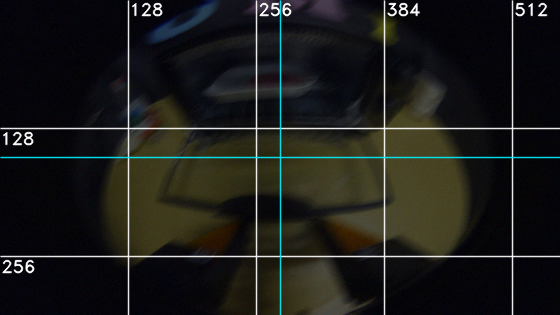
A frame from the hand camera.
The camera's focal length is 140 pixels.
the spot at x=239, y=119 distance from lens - 17.6 cm
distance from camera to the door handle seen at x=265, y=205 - 14.9 cm
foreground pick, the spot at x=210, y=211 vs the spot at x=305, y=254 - The spot at x=305, y=254
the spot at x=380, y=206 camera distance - 15.6 cm
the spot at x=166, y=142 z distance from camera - 21.5 cm
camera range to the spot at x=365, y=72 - 12.0 cm
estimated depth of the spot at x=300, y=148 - 20.4 cm
